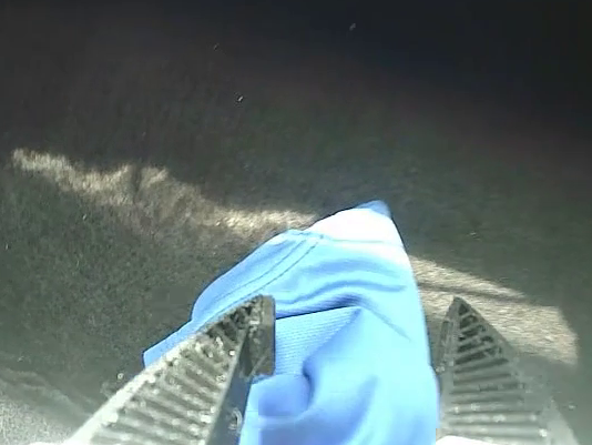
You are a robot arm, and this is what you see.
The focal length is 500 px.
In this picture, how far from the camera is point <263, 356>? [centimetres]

12.2 centimetres.

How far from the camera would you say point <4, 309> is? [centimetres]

26.3 centimetres.

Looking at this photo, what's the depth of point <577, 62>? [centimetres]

25.1 centimetres.

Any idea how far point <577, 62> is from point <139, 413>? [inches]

10.1 inches.

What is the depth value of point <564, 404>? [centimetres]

21.8 centimetres.

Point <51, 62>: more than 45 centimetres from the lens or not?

No.

